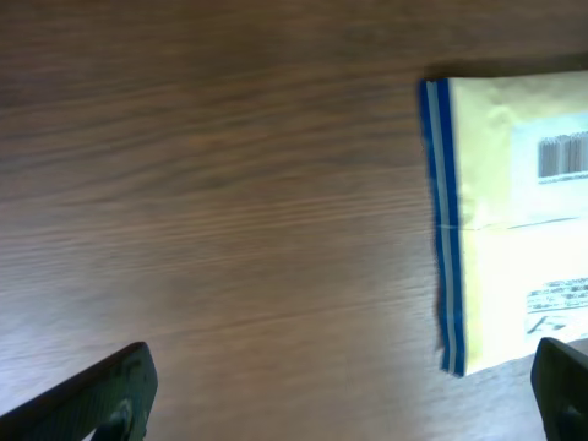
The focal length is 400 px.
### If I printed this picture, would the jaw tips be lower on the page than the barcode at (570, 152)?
Yep.

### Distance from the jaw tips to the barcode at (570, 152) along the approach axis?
7.8 cm.

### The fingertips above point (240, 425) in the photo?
Yep.

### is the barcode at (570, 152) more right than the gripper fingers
Yep.

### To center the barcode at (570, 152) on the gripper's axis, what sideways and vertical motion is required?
8.7 cm to the right, then 2.9 cm up.

